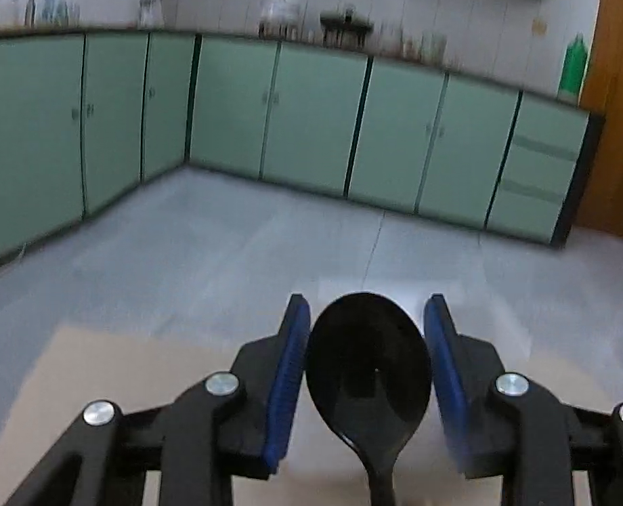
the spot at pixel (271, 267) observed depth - 1479 mm
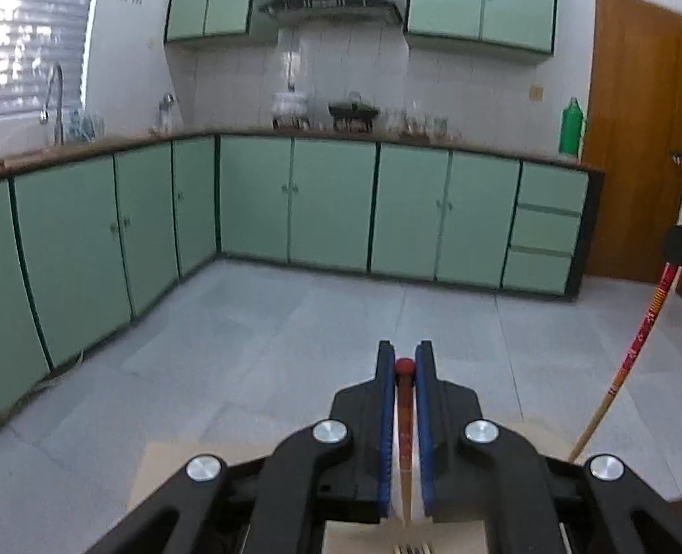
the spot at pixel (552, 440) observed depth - 461 mm
